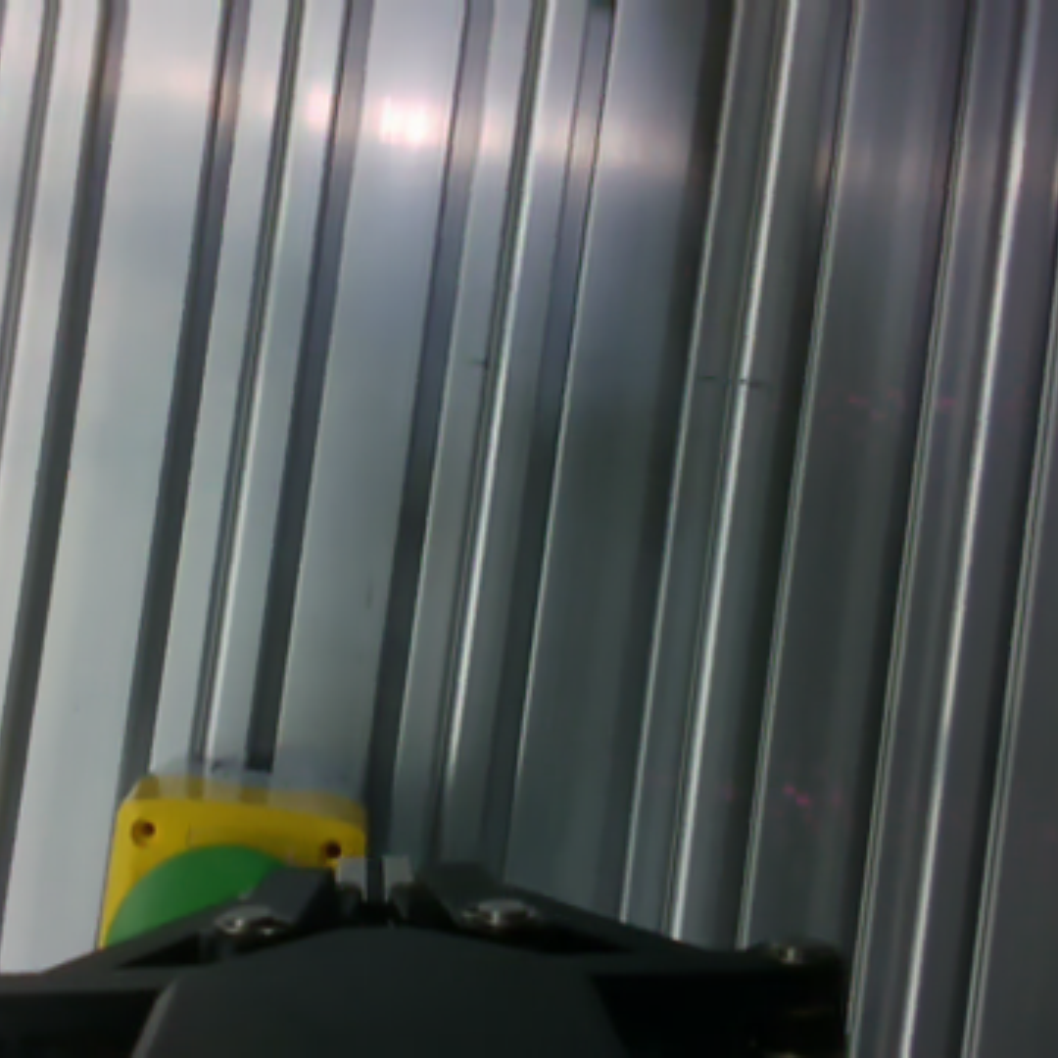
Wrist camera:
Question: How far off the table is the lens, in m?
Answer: 0.434

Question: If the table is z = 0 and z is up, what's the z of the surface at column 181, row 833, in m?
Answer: 0.067

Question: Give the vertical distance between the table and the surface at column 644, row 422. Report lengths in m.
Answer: 0.000

